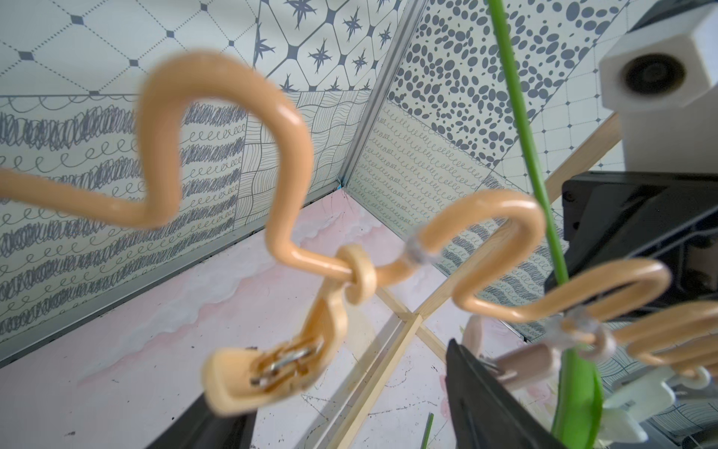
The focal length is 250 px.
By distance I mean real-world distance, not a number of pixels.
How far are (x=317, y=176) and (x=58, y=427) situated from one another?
1.874ft

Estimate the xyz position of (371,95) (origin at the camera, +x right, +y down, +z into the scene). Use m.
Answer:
(0.047, -0.305, 0.666)

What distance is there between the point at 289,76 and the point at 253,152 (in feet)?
0.44

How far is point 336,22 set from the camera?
0.42m

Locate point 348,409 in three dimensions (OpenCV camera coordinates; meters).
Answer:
(-0.008, 0.265, 0.374)

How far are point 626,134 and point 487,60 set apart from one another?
48.8 centimetres

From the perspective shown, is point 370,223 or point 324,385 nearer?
point 324,385

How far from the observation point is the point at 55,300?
1.040 feet

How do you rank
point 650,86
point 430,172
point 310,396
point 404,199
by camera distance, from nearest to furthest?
point 650,86 → point 310,396 → point 430,172 → point 404,199

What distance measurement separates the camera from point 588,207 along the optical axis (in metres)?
0.15

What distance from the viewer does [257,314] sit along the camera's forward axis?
41.5cm

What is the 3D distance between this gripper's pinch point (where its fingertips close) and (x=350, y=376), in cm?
36.4

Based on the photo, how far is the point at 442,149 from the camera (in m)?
0.64

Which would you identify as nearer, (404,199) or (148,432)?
(148,432)

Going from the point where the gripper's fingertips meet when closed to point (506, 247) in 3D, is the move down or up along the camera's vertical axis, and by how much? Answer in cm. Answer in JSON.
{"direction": "up", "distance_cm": 4.3}

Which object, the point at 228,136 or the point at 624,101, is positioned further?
the point at 228,136

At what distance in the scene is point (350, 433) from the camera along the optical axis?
1.037 feet

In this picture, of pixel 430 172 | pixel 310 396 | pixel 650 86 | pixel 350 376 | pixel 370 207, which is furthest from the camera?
pixel 370 207

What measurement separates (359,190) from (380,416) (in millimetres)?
579

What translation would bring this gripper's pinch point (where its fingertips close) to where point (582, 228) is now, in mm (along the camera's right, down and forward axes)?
(126, -45, 44)

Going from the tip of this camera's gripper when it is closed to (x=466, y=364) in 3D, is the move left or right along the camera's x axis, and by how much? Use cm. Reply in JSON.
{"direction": "right", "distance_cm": 3.7}

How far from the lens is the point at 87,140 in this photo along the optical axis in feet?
0.81

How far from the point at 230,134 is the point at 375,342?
40.9 centimetres

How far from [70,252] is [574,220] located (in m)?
0.50

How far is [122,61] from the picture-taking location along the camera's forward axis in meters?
0.23

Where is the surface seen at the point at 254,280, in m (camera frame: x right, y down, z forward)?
(-0.179, 0.104, 0.455)

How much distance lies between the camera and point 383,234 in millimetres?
692
